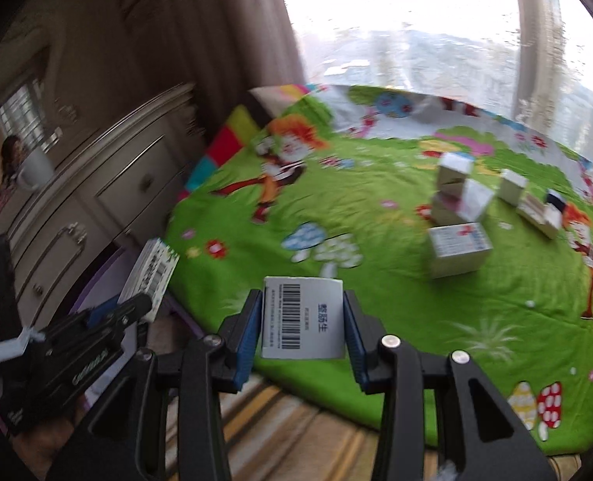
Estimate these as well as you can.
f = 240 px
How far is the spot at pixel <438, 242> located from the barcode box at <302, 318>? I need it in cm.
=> 18.1 centimeters.
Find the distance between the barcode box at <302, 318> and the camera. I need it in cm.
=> 10.5 centimeters.
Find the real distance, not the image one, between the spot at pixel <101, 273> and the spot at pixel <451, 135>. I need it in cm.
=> 78.9 centimeters.
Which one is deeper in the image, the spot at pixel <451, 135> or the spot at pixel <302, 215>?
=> The spot at pixel <451, 135>.
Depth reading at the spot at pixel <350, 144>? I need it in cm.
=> 44.8 centimeters.
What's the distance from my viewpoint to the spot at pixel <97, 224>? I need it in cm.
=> 38.2 centimeters.
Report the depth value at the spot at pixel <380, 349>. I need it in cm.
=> 7.6 centimeters.
